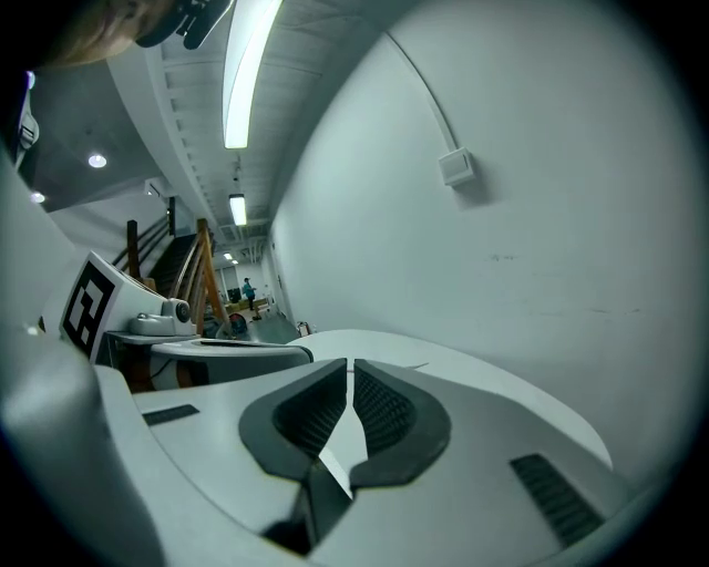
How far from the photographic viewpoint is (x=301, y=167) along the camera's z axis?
1327 millimetres

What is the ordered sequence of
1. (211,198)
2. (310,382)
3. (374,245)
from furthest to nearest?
(211,198), (374,245), (310,382)

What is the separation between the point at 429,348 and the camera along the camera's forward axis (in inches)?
22.54

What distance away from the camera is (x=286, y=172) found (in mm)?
1732

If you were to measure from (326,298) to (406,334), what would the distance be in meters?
0.875

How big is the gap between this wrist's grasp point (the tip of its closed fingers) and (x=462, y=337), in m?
0.569

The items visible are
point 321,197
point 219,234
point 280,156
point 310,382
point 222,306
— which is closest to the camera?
point 310,382

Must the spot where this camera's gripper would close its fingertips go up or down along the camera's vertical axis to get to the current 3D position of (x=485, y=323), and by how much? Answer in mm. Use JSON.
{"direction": "down", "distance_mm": 76}

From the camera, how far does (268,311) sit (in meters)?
4.688

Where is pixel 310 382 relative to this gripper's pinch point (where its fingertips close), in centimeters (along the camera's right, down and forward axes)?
(-1.4, -0.2, -3.1)

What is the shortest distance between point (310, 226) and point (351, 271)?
27.12 inches

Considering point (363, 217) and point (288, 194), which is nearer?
point (363, 217)

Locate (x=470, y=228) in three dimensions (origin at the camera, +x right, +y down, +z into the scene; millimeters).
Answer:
(342, -156, 418)

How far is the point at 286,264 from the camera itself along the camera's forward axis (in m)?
2.616

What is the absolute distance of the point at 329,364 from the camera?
98 mm

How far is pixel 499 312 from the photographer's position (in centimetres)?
39.2

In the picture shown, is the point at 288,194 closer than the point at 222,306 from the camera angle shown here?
Yes

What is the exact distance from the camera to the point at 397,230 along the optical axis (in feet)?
2.143

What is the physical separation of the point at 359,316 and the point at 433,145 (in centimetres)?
93.4

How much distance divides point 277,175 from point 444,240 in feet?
8.434

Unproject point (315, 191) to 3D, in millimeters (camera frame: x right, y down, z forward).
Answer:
(-293, -711, 1196)

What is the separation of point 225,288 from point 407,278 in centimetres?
504.7

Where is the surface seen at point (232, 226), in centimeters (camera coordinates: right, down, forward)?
(-256.3, -118.3, 301.4)

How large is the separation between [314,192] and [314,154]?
0.299 meters

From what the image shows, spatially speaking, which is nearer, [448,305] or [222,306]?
[448,305]

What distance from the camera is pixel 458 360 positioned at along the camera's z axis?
468mm

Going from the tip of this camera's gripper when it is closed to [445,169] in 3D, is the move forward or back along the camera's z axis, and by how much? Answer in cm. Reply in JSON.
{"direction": "forward", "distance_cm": 28.1}
